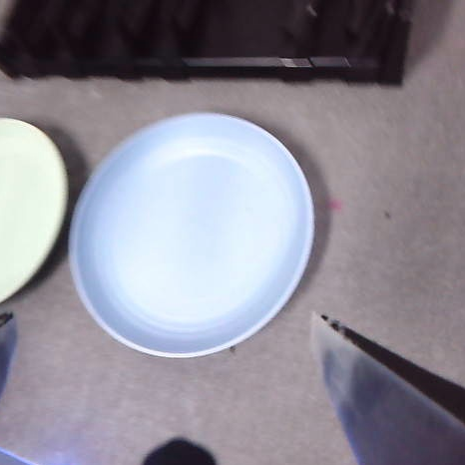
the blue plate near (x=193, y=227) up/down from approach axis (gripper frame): 0.056 m down.
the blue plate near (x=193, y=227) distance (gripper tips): 0.247 m.
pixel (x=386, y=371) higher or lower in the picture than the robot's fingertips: Lower.
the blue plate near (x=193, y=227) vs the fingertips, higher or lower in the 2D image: Higher.
